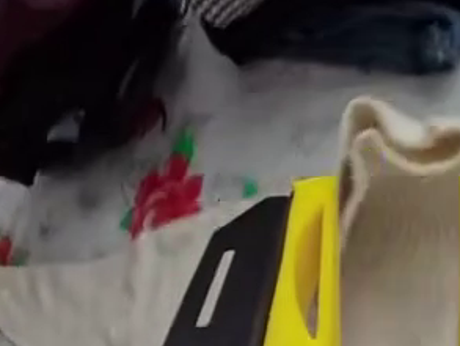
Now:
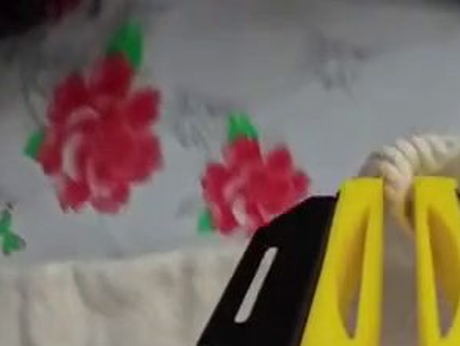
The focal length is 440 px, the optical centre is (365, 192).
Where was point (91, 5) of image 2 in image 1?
[162, 123]
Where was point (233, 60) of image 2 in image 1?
[248, 147]
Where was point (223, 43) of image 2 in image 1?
[243, 137]
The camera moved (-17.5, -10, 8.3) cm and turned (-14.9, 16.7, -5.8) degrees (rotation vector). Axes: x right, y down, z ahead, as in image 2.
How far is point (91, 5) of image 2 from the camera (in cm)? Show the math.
Same point in image 1: (162, 123)
Lens distortion: too large to triangulate
Estimated depth ~ 43.0 cm
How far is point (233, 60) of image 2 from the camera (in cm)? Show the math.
Same point in image 1: (248, 147)
Lens distortion: too large to triangulate
Estimated depth ~ 39.5 cm
